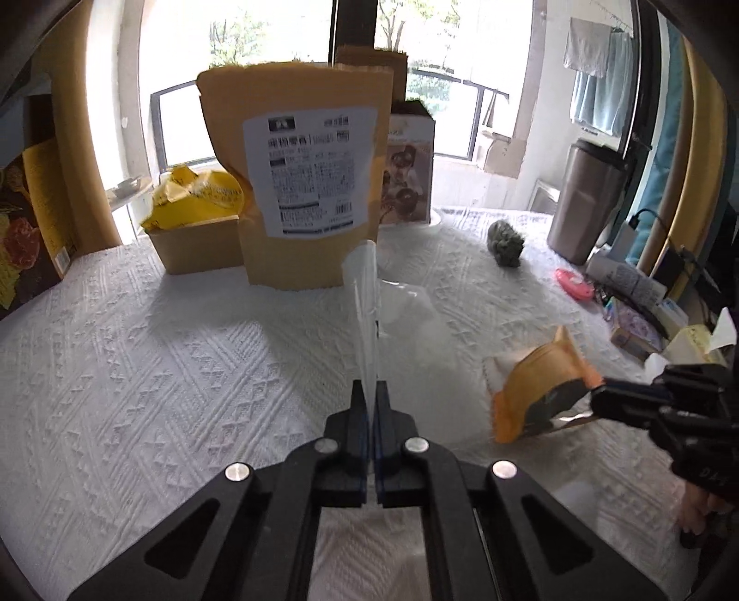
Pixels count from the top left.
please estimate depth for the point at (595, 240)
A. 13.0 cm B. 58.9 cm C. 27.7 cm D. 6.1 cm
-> C
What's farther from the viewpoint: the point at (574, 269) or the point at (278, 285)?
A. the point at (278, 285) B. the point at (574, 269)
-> B
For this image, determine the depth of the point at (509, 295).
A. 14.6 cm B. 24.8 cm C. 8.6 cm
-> B
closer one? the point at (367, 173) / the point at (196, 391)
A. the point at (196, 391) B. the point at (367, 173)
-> A
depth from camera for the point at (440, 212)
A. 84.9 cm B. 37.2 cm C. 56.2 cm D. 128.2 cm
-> B
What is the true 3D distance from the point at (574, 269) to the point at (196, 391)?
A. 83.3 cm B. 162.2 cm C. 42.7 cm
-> C
